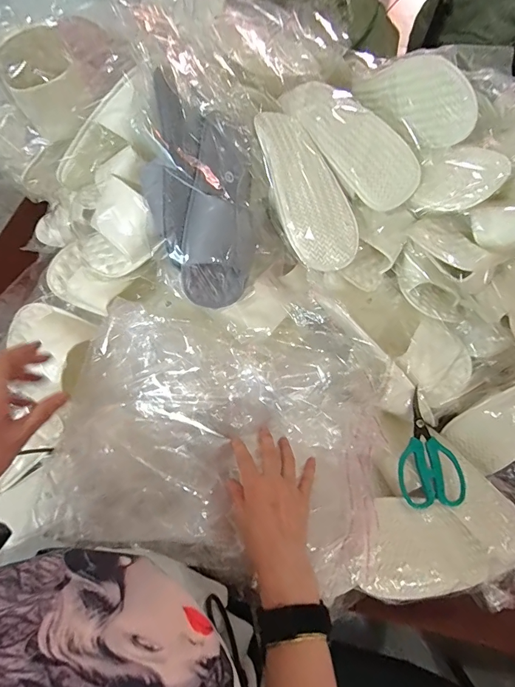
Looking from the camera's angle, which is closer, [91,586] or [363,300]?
[91,586]

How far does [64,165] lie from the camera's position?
53.6 centimetres

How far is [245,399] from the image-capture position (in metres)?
0.488

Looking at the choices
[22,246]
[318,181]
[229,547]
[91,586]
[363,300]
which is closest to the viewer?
[91,586]

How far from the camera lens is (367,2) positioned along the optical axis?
1.377m

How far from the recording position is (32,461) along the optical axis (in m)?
0.527

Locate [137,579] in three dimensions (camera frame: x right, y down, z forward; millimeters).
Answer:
(-95, 187, 295)

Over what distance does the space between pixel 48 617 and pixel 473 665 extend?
49.97 inches

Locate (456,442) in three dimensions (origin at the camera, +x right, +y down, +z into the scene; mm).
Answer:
(298, 148, 558)

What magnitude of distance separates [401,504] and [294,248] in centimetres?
34.8

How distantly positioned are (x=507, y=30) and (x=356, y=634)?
2.537 meters

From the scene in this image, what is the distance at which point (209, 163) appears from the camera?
445 mm

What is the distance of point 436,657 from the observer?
3.326 feet

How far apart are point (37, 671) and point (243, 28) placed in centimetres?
63.8

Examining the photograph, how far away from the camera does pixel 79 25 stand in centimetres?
55.7

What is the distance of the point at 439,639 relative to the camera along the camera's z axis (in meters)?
1.036

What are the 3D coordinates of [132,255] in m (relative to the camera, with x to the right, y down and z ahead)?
(-0.163, -0.114, 0.485)

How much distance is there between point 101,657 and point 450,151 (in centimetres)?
63.7

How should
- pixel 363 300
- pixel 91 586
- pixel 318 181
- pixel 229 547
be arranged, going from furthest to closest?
pixel 363 300 → pixel 318 181 → pixel 229 547 → pixel 91 586

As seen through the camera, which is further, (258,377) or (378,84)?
(378,84)

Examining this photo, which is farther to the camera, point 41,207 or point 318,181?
point 41,207

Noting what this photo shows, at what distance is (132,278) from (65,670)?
15.69 inches

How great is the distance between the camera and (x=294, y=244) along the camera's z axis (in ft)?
1.482
